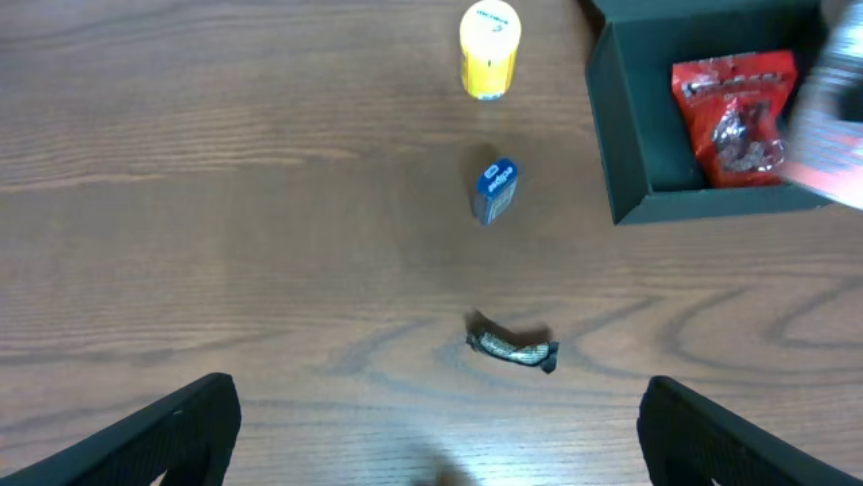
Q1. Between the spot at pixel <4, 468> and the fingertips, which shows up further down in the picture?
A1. the spot at pixel <4, 468>

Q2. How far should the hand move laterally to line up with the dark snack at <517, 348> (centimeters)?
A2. 7.2 right

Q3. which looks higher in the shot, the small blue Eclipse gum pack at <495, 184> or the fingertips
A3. the small blue Eclipse gum pack at <495, 184>

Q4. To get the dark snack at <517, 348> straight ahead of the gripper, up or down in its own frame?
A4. down

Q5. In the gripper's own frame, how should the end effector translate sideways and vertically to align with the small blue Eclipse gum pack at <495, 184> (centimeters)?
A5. 5.2 right and 4.7 down

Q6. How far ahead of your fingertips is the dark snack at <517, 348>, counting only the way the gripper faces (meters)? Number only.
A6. 0.231

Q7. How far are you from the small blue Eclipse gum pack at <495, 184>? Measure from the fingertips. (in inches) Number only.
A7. 11.6

